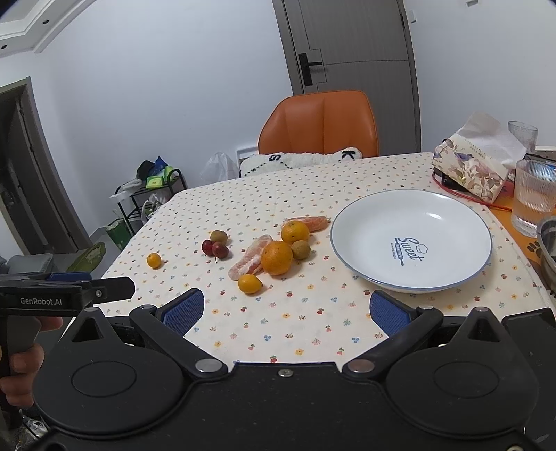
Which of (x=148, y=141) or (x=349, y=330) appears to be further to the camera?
(x=148, y=141)

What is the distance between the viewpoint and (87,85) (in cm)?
152.2

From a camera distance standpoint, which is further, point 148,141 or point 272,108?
point 148,141

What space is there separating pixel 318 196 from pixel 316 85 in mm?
1420

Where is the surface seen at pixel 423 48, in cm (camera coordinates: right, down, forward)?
(86.8, -114.2, 116.2)

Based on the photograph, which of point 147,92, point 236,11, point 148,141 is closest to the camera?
point 236,11

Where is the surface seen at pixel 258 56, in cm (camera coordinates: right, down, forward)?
(-19.1, -117.8, 147.8)

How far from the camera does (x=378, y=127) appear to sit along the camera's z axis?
1686 mm

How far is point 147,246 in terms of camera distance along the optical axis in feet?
1.54

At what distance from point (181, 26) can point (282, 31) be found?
2.461 ft

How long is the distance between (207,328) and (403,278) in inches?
9.15

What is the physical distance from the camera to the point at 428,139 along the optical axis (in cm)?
154.0

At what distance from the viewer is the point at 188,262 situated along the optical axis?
0.40 meters

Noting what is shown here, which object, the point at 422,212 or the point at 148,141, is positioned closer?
the point at 422,212

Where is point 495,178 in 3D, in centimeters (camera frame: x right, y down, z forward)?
(35.2, -8.6, 32.5)

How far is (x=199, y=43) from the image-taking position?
1417 millimetres

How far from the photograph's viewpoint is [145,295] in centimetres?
34.4

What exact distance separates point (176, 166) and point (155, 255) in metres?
1.79

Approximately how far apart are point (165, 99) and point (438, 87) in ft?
6.21

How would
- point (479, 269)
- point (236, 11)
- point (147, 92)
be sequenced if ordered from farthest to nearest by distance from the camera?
point (147, 92) > point (236, 11) > point (479, 269)

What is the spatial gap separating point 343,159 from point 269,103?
1.14m

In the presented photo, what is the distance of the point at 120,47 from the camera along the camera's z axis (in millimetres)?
1374

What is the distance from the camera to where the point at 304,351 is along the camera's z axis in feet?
0.75
